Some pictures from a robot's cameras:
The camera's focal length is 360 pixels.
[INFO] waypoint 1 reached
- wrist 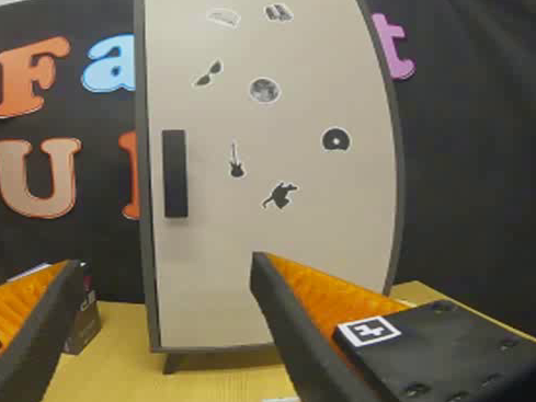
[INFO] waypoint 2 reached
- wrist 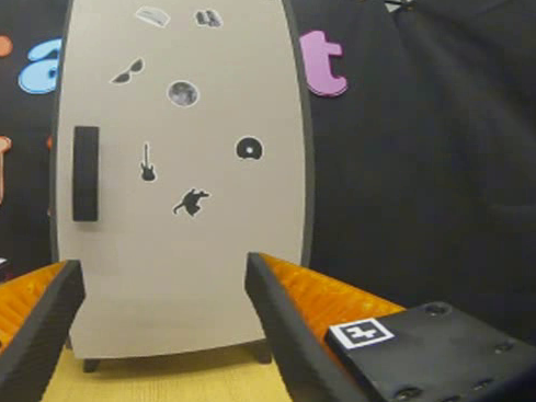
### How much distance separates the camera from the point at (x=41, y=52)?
Approx. 88.0 cm

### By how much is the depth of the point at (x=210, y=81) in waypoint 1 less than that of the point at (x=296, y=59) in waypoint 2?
11.0 cm

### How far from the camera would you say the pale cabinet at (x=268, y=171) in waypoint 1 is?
Approx. 58.4 cm

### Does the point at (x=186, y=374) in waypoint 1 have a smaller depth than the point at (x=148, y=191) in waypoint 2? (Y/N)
N

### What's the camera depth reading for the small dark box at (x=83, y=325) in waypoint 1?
Approx. 75.5 cm

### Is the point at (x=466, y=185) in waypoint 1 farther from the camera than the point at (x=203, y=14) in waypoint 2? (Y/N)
Y

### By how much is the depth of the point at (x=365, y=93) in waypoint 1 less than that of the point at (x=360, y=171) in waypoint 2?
57.5 cm

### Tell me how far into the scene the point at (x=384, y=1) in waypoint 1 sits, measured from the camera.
Approx. 109.5 cm

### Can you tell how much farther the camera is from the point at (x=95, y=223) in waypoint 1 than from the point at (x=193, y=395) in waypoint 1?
Approx. 35.1 cm

